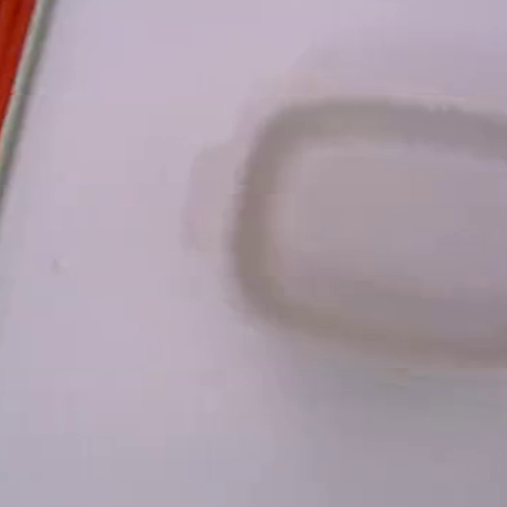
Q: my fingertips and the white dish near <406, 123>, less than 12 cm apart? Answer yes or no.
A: no
